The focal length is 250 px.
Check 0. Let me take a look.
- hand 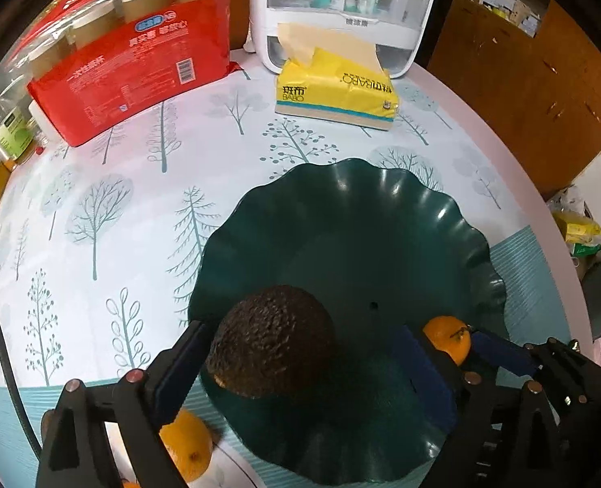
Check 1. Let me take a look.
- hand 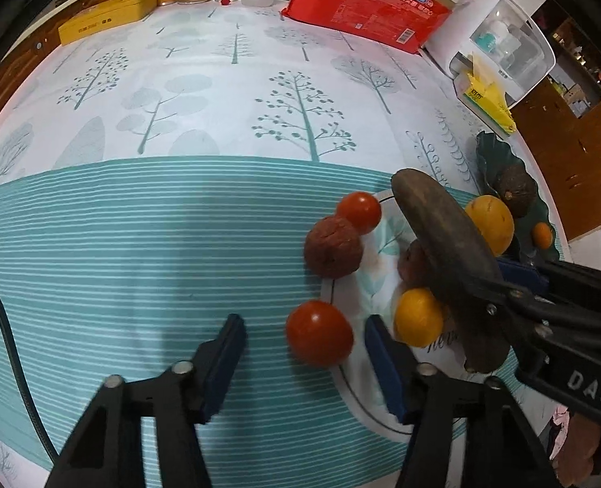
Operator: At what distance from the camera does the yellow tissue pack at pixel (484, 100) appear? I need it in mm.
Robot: 302
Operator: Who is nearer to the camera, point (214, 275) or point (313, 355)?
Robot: point (313, 355)
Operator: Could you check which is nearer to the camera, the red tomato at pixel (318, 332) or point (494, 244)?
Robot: red tomato at pixel (318, 332)
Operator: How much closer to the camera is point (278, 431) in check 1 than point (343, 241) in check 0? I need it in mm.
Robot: 81
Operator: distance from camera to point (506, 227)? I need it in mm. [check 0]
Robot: 219
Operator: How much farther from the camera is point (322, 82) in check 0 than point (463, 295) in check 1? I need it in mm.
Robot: 122
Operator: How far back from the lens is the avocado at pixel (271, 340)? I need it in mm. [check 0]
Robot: 103
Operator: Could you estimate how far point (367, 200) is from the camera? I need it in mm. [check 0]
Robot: 197
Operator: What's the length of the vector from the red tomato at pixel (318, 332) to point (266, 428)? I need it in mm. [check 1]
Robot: 65
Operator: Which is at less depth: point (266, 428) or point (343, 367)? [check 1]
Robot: point (266, 428)
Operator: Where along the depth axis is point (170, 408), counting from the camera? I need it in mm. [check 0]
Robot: 66
